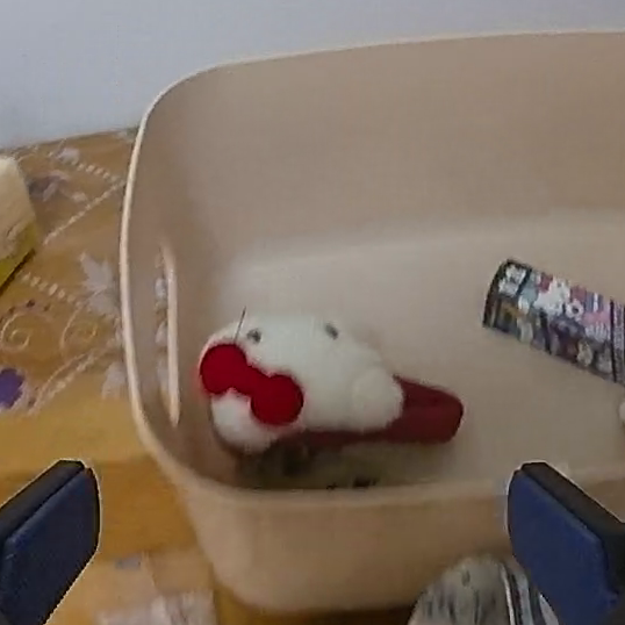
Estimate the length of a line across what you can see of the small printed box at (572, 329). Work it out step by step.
Actual size: about 3.4 cm
Opposite edges: (559, 359), (590, 289)
Size in the image = sqrt((590 - 559)^2 + (359 - 289)^2) = 77 px
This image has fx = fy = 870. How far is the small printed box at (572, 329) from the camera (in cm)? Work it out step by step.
Depth = focal length * actual size / size in the image = 870 * 3.4 / 77 = 38.4 cm
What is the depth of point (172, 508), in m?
0.345
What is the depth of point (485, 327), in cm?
39.3
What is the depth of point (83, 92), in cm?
49.0
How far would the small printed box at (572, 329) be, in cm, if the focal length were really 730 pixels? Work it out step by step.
Depth = focal length * actual size / size in the image = 730 * 3.4 / 77 = 32.2 cm
